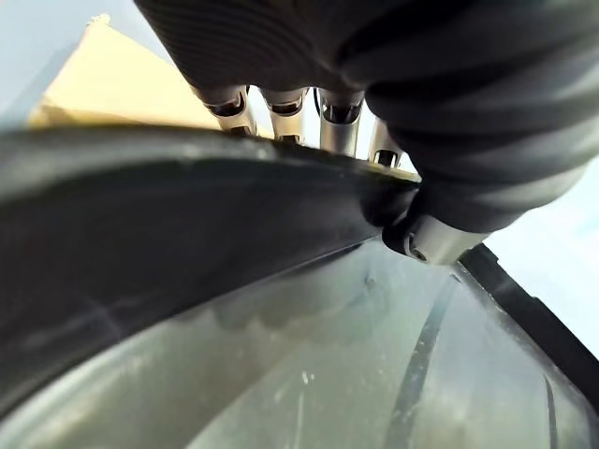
From the camera, how far is the point at (299, 215)? Roughly is fine.
Answer: approximately 0.10 metres
From the camera, how far is the point at (289, 106)? Roughly is fine.
Answer: approximately 0.12 metres
From the camera, how far is the point at (339, 421)? Roughly is fine.
Answer: approximately 0.11 metres
From the camera, how far is the point at (90, 171)? Roughly is fine.
Answer: approximately 0.06 metres
